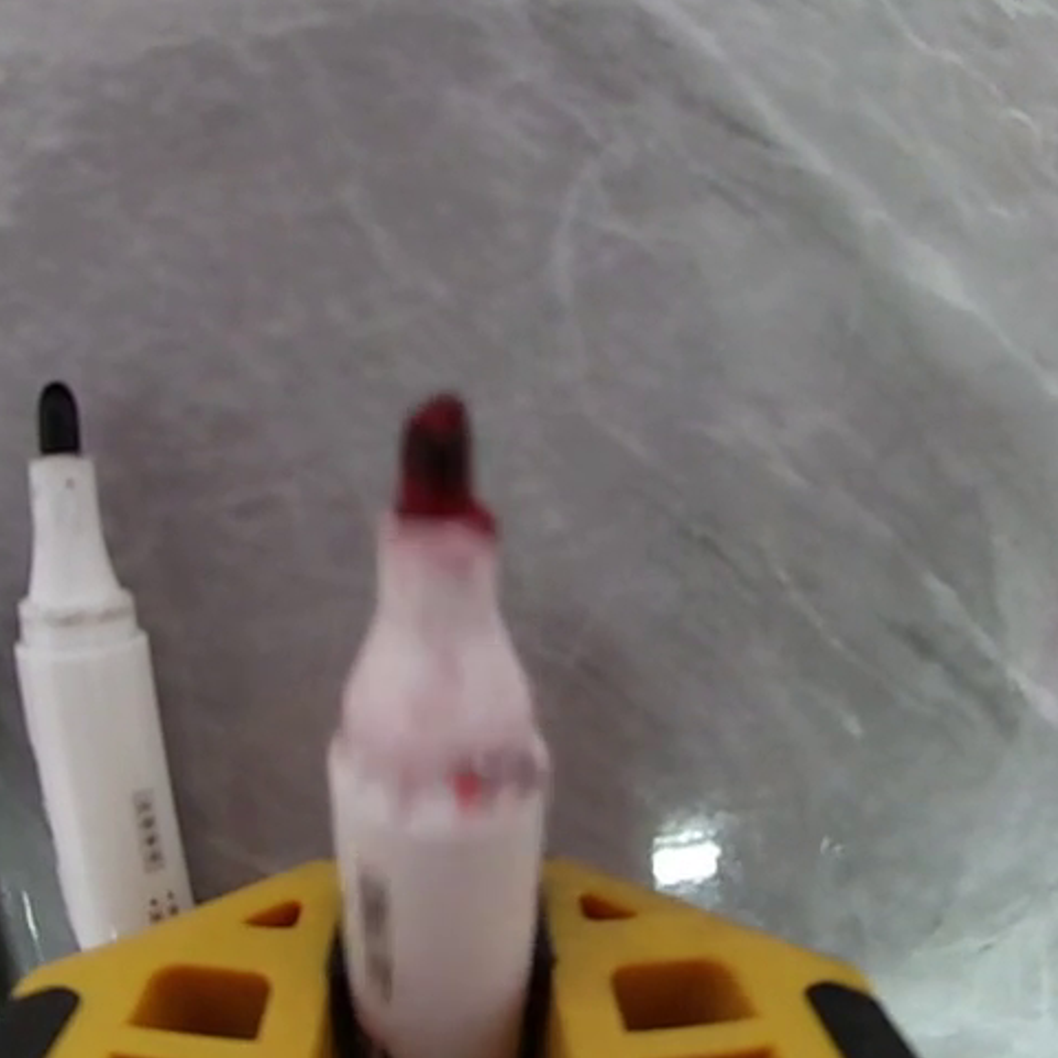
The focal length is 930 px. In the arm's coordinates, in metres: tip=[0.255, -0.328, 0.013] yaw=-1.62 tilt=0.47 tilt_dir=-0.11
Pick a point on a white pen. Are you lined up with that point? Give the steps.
White pen: at (86, 649)
Spot straight below the gripper: (471, 891)
Gap right in the picture: about -0.039 m
Gap up in the picture: about 0.027 m
Picture right, in the arm's axes = (cos(yaw), sin(yaw)) = (cos(-1.62), sin(-1.62)) = (-0.049, -0.999)
Picture up, in the arm's axes = (-sin(yaw), cos(yaw)) = (0.999, -0.049)
Move = gap right * picture right + gap up * picture up = -0.039 * (-0.049, -0.999) + 0.027 * (0.999, -0.049) = (0.029, 0.038) m
Goal = tip + move = (0.255, -0.328) + (0.029, 0.038) = (0.284, -0.290) m
Distance to move = sqrt(0.029^2 + 0.038^2) = 0.048 m
Lined up (within 0.02 m)? 0.048 >= 0.02, so no
